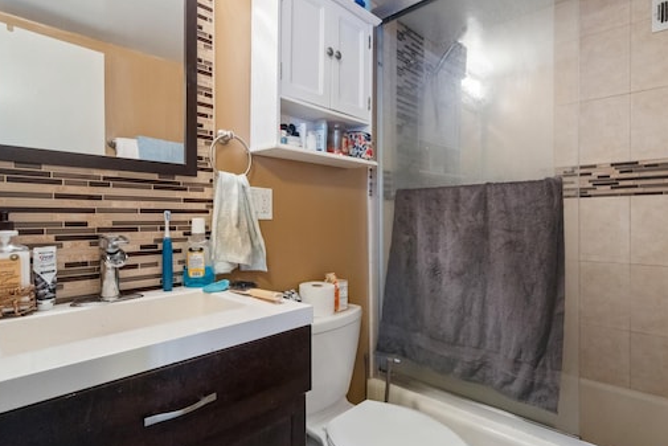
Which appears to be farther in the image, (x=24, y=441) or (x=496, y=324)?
(x=496, y=324)

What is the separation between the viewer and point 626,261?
5.78ft

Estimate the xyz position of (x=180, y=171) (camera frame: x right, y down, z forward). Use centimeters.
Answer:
(-48, -16, 113)

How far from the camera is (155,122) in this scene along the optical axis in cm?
110

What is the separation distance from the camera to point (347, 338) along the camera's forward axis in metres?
1.41

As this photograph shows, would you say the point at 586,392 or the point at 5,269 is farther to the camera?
the point at 586,392

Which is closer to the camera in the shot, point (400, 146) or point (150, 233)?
point (150, 233)

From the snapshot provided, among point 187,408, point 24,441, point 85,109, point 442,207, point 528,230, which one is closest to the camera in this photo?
point 24,441

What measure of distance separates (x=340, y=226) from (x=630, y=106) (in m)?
1.56

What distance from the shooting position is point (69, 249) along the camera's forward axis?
3.12ft

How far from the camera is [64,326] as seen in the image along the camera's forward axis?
85cm

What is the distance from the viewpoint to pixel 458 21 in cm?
156

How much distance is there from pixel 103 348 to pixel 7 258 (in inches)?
16.6

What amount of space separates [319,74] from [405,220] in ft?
2.55

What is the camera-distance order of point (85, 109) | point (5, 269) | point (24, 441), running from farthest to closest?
point (85, 109) → point (5, 269) → point (24, 441)

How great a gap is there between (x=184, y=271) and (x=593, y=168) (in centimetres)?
202

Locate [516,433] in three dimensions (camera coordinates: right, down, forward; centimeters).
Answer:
(69, 79, 134)

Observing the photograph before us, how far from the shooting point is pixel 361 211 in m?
1.84

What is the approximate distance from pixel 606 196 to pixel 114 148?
2.18 meters

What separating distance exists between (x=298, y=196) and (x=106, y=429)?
107 centimetres

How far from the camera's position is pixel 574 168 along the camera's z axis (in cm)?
130

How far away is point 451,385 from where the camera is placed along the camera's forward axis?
158 cm

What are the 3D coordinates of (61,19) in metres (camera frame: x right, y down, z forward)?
(-0.70, -0.53, 0.94)
